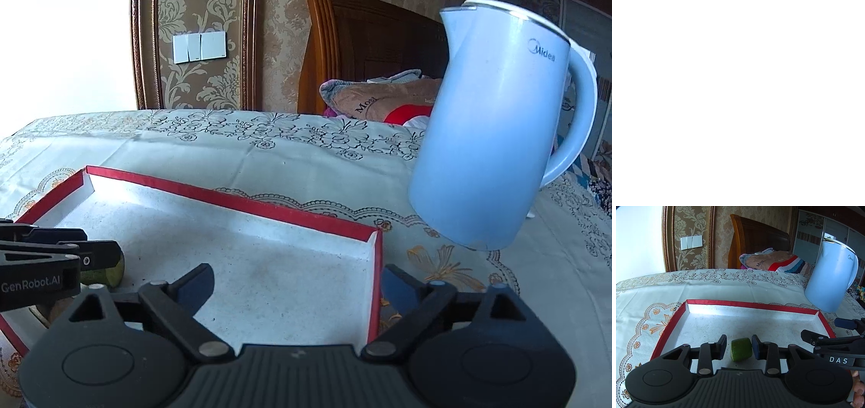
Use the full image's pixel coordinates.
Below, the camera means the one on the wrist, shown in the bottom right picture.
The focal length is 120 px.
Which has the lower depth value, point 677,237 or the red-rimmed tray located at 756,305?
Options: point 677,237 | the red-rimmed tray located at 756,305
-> the red-rimmed tray located at 756,305
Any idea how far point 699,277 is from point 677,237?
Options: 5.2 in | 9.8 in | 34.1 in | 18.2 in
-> 18.2 in
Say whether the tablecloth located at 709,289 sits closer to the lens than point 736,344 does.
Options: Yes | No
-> No
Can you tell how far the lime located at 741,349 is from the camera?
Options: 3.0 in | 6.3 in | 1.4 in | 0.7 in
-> 6.3 in
